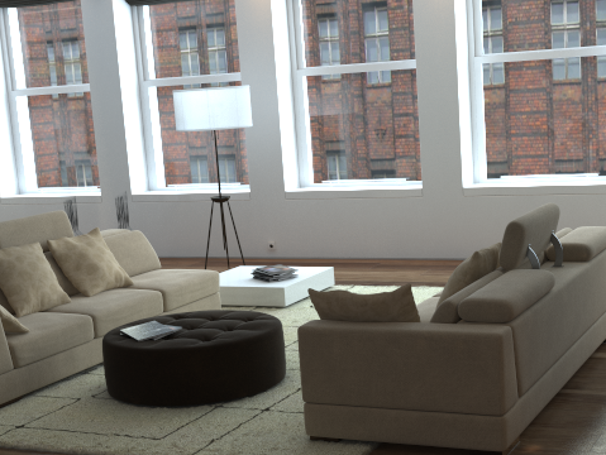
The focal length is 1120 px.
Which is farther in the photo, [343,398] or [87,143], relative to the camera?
[87,143]

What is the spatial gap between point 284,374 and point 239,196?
16.6 feet

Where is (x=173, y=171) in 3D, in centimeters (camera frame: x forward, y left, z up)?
(1208, 138, 60)

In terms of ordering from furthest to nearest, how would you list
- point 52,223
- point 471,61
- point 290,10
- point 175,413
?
point 290,10 > point 471,61 > point 52,223 > point 175,413

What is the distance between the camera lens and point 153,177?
40.0 feet

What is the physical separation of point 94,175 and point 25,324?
587 centimetres

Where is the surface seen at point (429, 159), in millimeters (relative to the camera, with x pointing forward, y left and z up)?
(10408, -1171, 623)

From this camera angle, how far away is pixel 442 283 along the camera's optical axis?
928 cm

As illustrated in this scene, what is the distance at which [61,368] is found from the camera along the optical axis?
22.3 feet

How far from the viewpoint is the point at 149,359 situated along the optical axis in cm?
607

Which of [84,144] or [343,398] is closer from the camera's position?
[343,398]

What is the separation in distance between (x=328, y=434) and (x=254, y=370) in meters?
1.01

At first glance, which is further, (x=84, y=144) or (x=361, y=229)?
(x=84, y=144)

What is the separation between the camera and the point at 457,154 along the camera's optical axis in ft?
33.7

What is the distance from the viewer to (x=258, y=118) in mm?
11143

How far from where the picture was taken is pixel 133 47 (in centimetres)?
1203

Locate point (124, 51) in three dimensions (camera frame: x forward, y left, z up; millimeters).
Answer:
(11881, 1858, 1833)

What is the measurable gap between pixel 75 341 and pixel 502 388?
10.00 ft

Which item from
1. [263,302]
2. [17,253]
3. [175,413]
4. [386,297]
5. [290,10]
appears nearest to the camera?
[386,297]

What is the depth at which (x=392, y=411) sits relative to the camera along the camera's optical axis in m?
5.11

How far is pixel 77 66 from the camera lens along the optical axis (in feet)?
40.9

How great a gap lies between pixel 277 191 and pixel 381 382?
6.17m

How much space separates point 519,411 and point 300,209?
6169 millimetres
